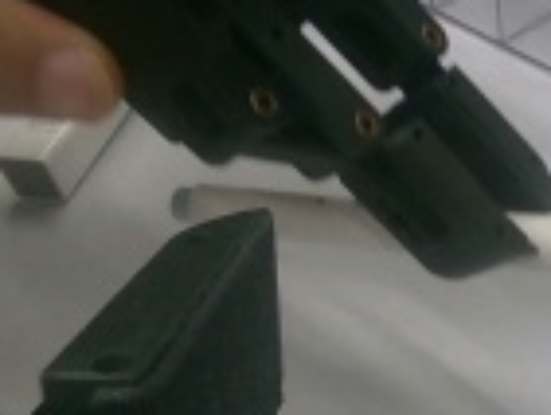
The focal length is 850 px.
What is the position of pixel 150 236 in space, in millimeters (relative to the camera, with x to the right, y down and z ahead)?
(-38, 10, 291)

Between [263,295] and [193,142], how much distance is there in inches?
3.00

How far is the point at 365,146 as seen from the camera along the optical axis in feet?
0.55

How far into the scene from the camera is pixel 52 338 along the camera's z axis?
10.43 inches

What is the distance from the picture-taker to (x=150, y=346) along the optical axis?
0.239ft

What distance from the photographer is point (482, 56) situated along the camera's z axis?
330mm

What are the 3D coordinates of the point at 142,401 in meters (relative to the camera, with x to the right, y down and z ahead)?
(-0.010, 0.015, 0.068)

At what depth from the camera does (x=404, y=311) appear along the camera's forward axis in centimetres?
24.4

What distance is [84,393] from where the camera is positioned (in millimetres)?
69

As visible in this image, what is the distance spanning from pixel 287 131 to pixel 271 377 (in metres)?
0.08

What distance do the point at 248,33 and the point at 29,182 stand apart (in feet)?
0.57

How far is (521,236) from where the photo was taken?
0.594ft

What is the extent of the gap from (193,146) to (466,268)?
0.216 ft

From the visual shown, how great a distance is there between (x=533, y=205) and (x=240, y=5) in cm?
8.0

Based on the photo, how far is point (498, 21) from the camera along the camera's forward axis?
324mm

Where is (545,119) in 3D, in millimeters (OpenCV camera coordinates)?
(97, -32, 294)

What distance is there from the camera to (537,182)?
0.618 ft
